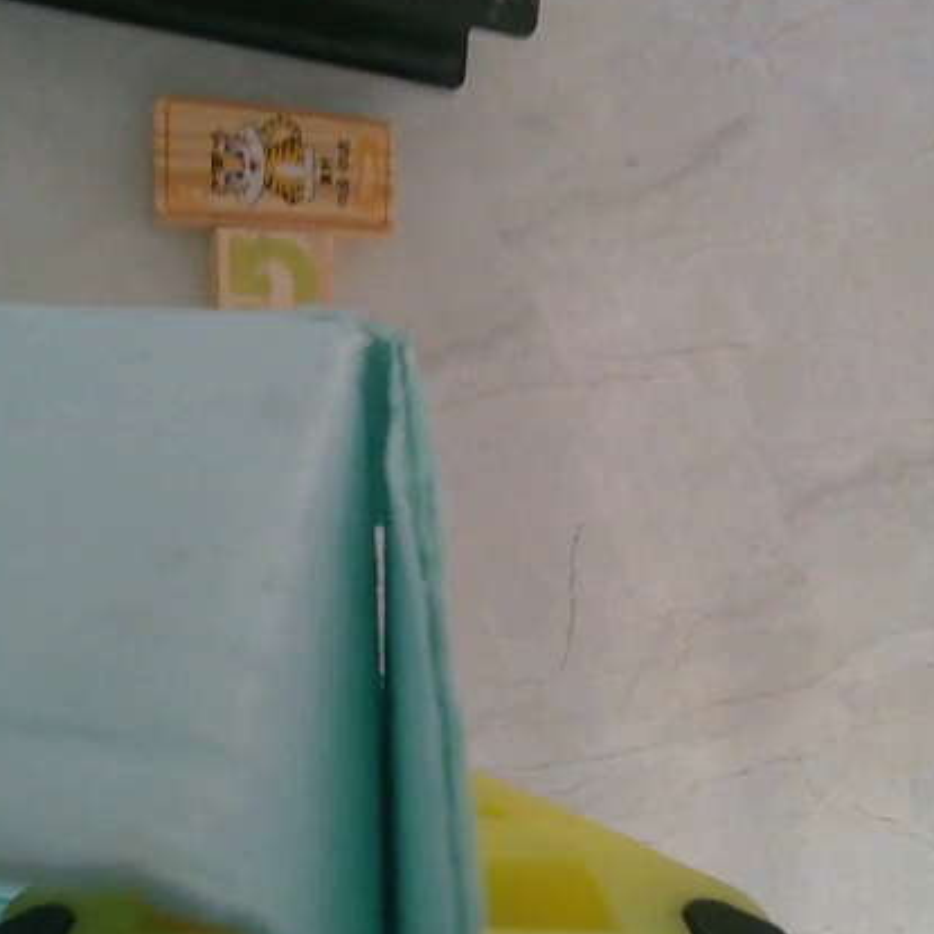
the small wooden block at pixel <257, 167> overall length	5.8 cm
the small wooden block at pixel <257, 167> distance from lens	21.3 cm
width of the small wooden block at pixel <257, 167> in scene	2.8 cm
